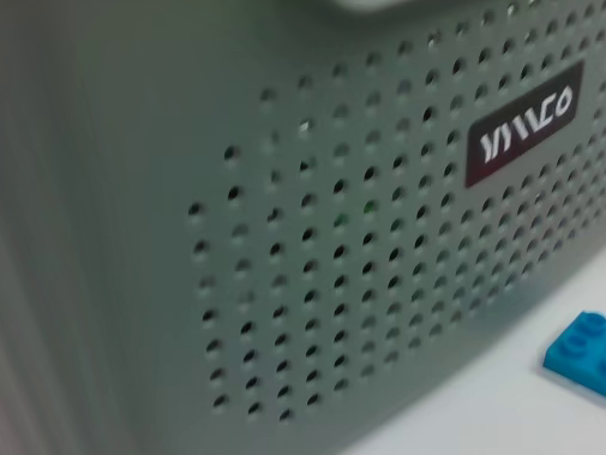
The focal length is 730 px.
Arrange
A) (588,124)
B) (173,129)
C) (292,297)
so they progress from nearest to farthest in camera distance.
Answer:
1. (173,129)
2. (292,297)
3. (588,124)

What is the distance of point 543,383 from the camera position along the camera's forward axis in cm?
27.8

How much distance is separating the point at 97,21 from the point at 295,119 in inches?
2.10

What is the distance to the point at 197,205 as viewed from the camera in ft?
0.510

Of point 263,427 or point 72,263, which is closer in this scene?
point 72,263

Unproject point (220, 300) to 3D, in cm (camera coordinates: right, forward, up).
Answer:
(-2.0, 17.4, -1.8)

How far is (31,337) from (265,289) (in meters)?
0.056

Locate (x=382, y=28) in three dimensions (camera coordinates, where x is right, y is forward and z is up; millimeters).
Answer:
(18, 166, 44)

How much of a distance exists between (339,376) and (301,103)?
0.308 ft

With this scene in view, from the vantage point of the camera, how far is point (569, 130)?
9.76 inches

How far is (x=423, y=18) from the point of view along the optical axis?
6.84 inches

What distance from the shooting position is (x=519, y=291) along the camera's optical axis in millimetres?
277

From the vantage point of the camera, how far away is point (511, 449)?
253 mm

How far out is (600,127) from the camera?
266 millimetres

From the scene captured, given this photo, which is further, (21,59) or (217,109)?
(217,109)

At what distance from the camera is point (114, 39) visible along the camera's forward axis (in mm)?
125

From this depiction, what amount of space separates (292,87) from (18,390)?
0.093 metres

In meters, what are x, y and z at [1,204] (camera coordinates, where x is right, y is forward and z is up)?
(-0.055, 0.135, 0.004)

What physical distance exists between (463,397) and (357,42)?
160mm

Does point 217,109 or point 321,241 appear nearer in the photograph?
point 217,109

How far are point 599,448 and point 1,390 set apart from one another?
0.195 meters

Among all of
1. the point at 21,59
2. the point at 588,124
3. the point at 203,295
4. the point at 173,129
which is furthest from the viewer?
the point at 588,124

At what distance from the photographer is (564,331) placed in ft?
0.944
